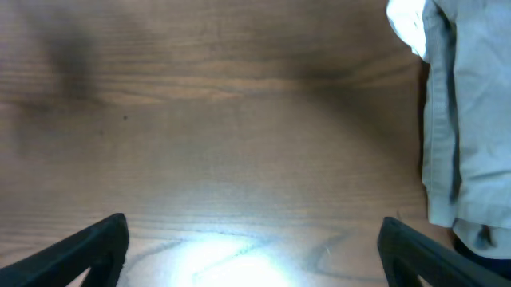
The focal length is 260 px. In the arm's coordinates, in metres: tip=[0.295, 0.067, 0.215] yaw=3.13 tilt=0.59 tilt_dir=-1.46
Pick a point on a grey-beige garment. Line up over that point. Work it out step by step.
Grey-beige garment: pixel (467, 24)
Where the gripper would land: (269, 199)
Offset right in the picture ~ 0.206 m
Offset up in the picture ~ 0.181 m
Picture right, in the arm's axes = (cos(yaw), sin(yaw)) = (cos(3.13), sin(3.13)) = (-1.000, 0.012)
Picture up, in the arm's axes = (-sin(yaw), cos(yaw)) = (-0.012, -1.000)
Move = offset right * picture right + offset up * picture up = 0.206 * (-1.000, 0.012) + 0.181 * (-0.012, -1.000) = (-0.208, -0.179) m
New position = tip + move = (0.295, 0.067) + (-0.208, -0.179) = (0.087, -0.112) m
Distance to move = sqrt((-0.208)**2 + (-0.179)**2) = 0.274 m
Lined up before the move (within 0.02 m)? 0.274 >= 0.02, so no
